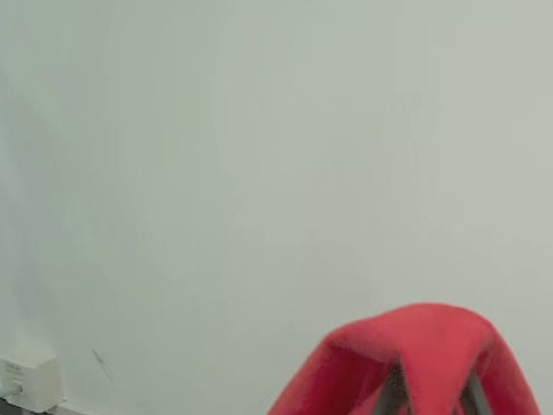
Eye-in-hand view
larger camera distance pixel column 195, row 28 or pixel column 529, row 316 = Pixel column 195, row 28.
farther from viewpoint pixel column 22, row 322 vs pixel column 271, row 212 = Pixel column 22, row 322.
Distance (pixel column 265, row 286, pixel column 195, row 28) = 12 inches.
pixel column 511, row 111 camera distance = 22 inches.
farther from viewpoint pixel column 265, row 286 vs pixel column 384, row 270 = Pixel column 265, row 286.
